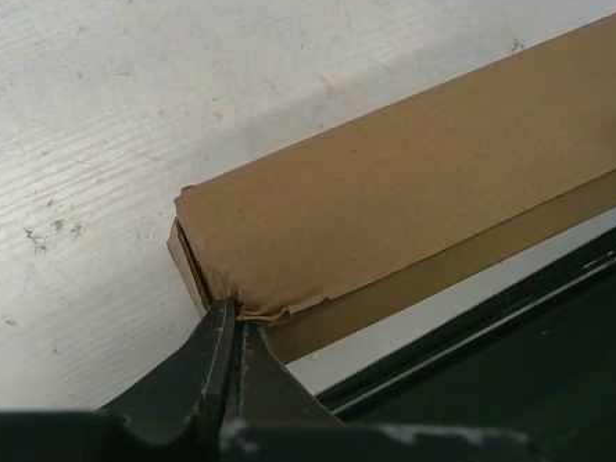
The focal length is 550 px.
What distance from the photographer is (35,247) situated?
0.218 meters

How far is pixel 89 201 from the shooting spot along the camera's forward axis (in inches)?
8.86

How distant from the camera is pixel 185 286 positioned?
23.5 cm

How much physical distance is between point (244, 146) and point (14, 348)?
131 millimetres

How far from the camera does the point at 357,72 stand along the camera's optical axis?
26.2 centimetres

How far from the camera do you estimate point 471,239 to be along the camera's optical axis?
0.536 ft

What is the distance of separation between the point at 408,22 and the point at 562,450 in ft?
0.742

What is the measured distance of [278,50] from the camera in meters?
0.251

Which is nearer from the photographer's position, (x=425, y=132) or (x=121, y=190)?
(x=425, y=132)

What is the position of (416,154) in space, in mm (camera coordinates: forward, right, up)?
(172, 33, 23)

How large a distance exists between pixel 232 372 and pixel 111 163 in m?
0.160

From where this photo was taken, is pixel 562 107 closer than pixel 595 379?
Yes

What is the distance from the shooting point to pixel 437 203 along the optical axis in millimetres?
165

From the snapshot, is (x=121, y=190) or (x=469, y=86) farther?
(x=121, y=190)

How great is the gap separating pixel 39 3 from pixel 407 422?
0.820 ft

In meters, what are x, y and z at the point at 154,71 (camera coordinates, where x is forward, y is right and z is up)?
(0.235, -0.067, 0.069)

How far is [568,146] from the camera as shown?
17.9 centimetres

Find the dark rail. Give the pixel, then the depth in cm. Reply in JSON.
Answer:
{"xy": [534, 333], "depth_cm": 28.5}
